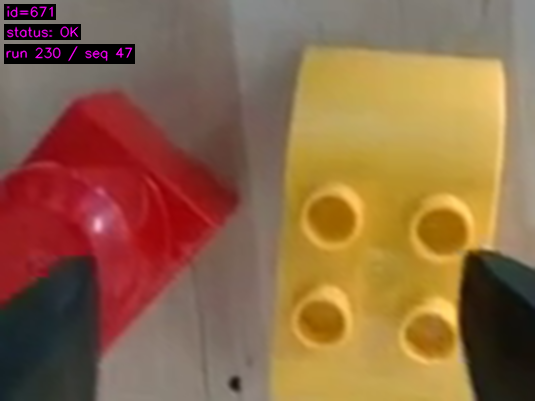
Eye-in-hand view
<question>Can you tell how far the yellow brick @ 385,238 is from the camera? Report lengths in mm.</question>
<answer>134</answer>
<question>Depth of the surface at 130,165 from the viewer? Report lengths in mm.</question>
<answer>138</answer>
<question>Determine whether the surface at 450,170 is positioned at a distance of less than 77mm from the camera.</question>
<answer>No</answer>
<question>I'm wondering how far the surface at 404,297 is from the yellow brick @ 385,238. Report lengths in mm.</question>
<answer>10</answer>
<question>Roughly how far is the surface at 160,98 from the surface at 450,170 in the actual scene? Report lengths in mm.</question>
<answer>53</answer>
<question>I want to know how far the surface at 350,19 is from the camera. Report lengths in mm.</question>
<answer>147</answer>
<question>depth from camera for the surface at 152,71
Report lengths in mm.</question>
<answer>154</answer>
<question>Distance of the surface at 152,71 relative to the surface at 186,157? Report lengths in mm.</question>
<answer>17</answer>
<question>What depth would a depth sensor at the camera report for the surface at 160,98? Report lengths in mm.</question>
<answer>155</answer>
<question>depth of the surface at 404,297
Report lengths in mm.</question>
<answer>136</answer>
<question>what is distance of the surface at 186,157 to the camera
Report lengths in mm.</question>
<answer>155</answer>
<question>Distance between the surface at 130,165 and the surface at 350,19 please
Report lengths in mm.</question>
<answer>44</answer>
